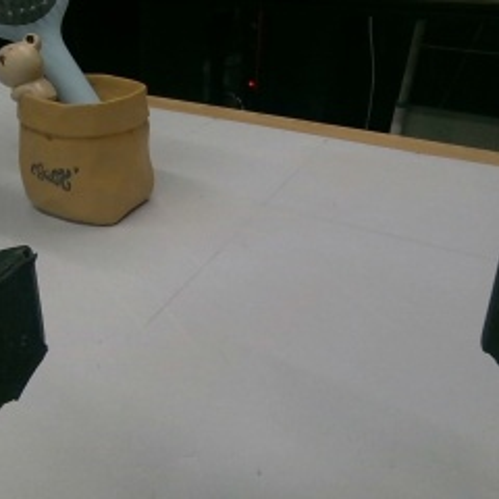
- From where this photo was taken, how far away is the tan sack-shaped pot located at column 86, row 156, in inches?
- 10.1in
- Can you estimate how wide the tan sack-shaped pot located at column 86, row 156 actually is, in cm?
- 7.7cm
